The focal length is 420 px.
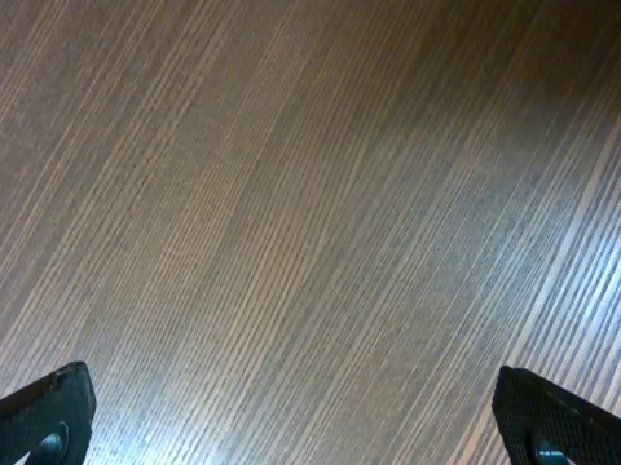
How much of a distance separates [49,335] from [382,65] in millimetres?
243

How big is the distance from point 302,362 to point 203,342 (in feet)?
0.183

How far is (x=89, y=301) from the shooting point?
9.14 inches

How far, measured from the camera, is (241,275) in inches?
9.23

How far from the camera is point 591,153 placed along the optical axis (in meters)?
0.241

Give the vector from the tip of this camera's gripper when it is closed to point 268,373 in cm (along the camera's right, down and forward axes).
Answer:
(-2.2, 4.4, 13.7)

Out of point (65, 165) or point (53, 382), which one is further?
point (65, 165)

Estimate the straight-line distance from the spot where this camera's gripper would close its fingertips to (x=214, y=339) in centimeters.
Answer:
14.9

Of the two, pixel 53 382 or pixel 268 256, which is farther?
pixel 268 256

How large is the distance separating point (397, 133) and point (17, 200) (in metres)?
0.220

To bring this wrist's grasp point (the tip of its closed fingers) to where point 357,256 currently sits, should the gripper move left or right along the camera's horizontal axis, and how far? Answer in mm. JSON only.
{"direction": "right", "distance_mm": 28}

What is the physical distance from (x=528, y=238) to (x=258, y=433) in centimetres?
18.7

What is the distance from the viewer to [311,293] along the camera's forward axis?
0.235 m

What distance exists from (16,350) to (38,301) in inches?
1.17

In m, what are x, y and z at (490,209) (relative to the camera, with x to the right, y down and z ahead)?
(0.102, -0.013, 0.239)

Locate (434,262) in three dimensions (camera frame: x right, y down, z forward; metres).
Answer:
(0.069, 0.017, 0.237)

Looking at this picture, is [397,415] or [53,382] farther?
[397,415]

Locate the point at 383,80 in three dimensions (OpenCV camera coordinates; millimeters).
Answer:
(42, -87, 241)

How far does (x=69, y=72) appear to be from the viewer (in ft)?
0.780

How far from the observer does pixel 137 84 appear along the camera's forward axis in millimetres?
238

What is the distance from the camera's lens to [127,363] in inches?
9.10

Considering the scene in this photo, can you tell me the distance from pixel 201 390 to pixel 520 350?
0.589 feet

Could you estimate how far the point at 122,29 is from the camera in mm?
239

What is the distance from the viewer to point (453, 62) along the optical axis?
0.794 ft

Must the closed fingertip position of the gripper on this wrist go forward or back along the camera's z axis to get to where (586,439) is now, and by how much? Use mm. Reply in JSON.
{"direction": "back", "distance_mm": 27}
